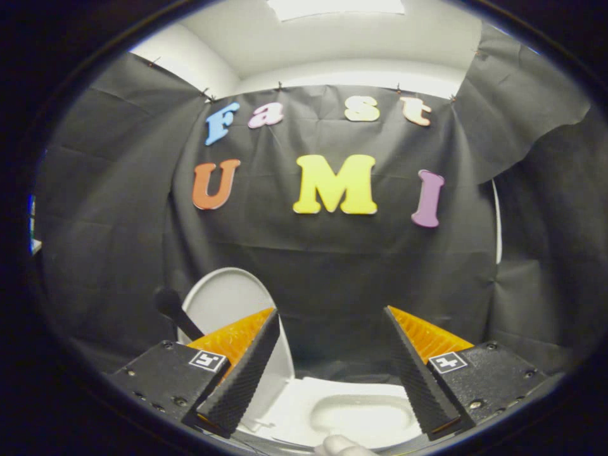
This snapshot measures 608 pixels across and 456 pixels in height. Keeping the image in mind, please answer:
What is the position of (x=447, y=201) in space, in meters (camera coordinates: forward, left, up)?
(0.817, -0.697, 0.155)

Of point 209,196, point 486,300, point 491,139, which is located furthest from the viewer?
point 209,196

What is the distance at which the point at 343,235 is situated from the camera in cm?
93.9

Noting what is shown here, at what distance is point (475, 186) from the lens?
72.7cm

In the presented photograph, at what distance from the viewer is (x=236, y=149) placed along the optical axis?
1.10 m

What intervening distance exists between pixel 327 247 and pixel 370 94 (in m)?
1.09

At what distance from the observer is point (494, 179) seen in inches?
25.64

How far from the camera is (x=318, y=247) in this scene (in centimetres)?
96.5

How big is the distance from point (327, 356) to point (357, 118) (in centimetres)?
157.1

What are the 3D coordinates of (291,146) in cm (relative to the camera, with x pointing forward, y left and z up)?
(102.7, 8.4, 50.3)

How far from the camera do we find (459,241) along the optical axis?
78.1 centimetres

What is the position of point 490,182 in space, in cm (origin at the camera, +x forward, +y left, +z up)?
(67.9, -92.6, 27.8)

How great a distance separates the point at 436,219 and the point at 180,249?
1480 mm

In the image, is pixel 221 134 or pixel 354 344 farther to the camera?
pixel 221 134

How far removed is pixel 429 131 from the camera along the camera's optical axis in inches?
33.27

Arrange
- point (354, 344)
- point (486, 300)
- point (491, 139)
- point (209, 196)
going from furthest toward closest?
point (209, 196)
point (354, 344)
point (486, 300)
point (491, 139)

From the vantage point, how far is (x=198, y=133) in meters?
1.18

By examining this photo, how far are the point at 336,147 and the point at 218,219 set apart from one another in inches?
30.47

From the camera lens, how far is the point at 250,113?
1.12m

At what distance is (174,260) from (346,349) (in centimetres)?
121.9

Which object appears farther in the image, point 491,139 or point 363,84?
point 363,84

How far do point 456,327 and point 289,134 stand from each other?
1.54m
